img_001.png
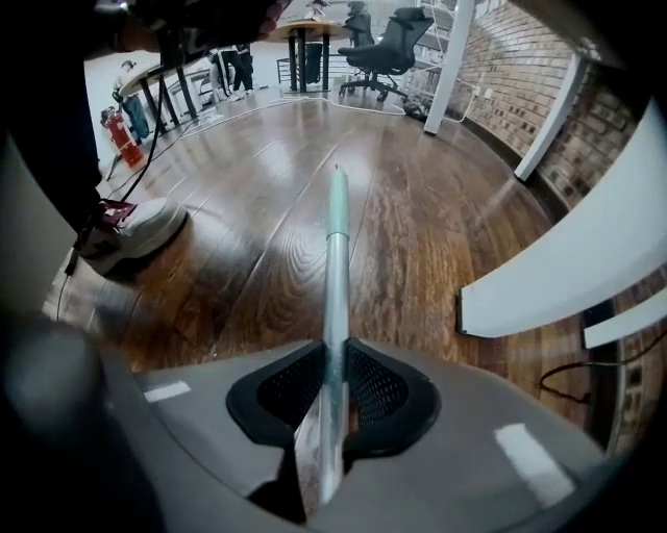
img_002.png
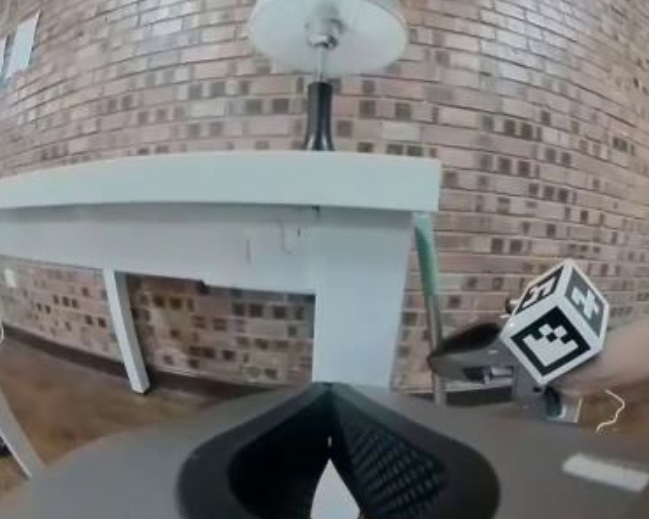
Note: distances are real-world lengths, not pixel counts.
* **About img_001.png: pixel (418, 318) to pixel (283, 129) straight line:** 23.4 inches
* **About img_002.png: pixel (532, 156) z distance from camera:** 26.2 inches
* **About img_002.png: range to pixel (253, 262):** 5.7 inches
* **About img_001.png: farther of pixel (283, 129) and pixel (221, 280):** pixel (283, 129)
